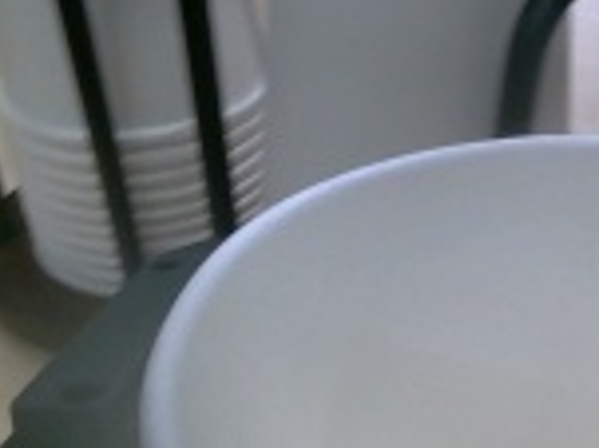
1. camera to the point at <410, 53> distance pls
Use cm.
14.7 centimeters
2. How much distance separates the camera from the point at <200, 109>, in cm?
18.3 centimeters
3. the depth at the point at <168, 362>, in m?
0.070 meters
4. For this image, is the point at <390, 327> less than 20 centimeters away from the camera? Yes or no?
Yes
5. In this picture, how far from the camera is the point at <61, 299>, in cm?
25.6 centimeters
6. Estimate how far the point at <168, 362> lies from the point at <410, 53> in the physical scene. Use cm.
9.1 centimeters
